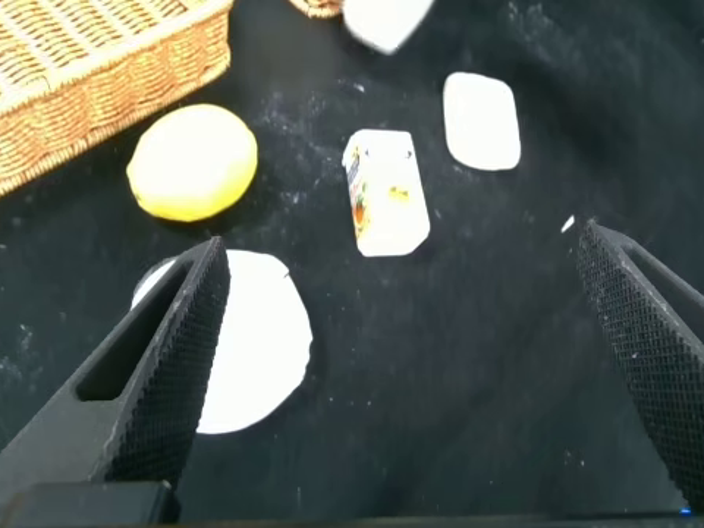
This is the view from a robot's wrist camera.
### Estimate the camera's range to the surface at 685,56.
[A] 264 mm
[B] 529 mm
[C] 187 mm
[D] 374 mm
B

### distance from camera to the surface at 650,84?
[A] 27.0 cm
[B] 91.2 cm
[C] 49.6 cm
C

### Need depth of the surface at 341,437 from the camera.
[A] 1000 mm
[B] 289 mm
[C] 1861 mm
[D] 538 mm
B

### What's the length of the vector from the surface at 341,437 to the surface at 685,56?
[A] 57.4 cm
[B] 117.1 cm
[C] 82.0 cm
A

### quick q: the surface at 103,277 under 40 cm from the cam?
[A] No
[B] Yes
B

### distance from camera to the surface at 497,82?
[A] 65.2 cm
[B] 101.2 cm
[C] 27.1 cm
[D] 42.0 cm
D

